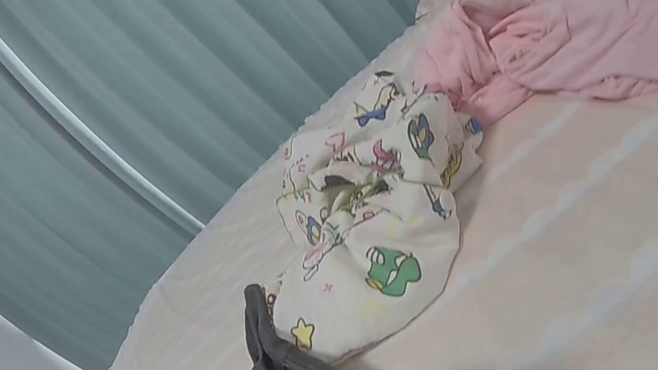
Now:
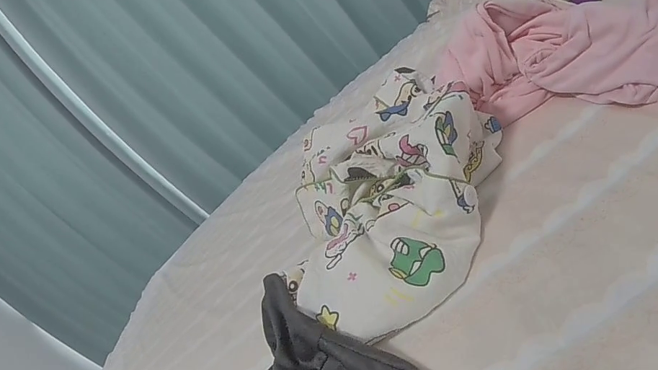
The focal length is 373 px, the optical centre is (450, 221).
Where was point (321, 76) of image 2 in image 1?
[313, 85]
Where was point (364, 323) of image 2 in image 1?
[340, 336]
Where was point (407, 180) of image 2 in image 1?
[385, 187]
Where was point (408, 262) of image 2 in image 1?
[385, 271]
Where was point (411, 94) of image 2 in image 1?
[390, 97]
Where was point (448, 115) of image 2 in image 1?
[422, 118]
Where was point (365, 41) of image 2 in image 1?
[356, 48]
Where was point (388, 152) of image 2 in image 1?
[363, 158]
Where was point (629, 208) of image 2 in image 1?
[611, 207]
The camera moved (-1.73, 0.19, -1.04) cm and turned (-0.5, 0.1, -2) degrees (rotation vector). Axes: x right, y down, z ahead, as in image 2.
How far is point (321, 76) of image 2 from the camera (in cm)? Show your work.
In image 1: (313, 85)
Lens distortion: too large to triangulate
Depth by eye: about 139.2 cm
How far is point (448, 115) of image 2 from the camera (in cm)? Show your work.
In image 1: (422, 118)
Lens distortion: small
With the camera's turn undone = (422, 118) rotated by (0.5, -0.1, 2) degrees = (425, 114)
Disparity in x = 425 - 448 = -23 px
Pixels from centre = 425 - 450 = -25 px
Depth = (focal length * move right - pixels from centre * move ahead) / disparity = (373 * (-1.73) - (-25) * (-1.04)) / (-23) = (-645.29 - 26) / (-23) = -671.29 / (-23) = 29.2 cm
